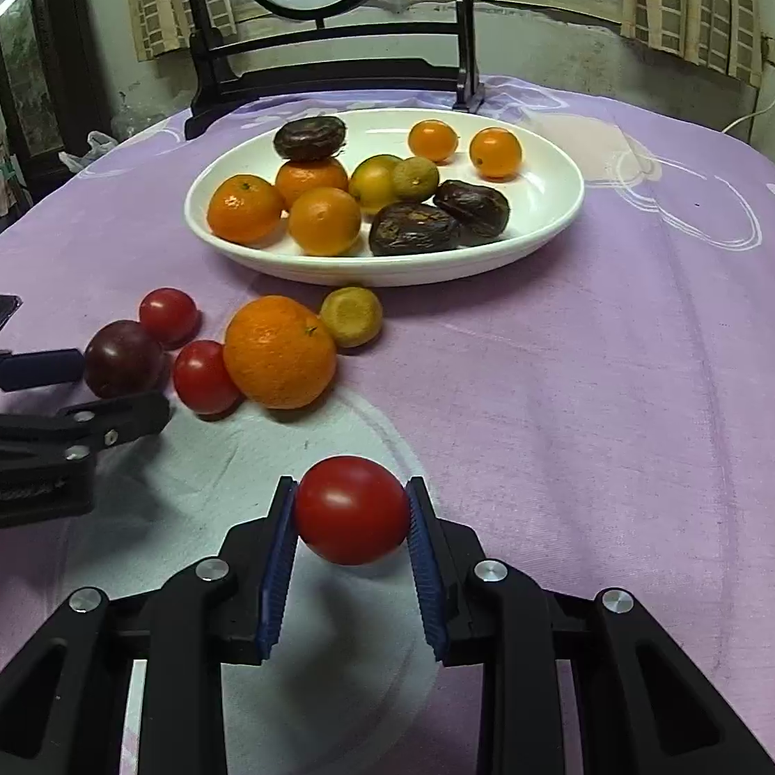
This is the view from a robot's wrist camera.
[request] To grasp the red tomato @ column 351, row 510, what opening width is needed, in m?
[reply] 0.030 m.
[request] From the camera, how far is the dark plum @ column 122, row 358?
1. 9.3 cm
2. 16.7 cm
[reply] 2
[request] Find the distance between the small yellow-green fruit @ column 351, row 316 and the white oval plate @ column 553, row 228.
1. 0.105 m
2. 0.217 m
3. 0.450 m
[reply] 1
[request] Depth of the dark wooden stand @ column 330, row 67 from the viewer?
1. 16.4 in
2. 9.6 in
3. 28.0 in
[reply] 1
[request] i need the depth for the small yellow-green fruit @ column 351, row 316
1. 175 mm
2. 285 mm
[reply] 1
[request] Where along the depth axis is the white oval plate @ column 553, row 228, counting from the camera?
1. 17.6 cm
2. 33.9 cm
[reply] 1
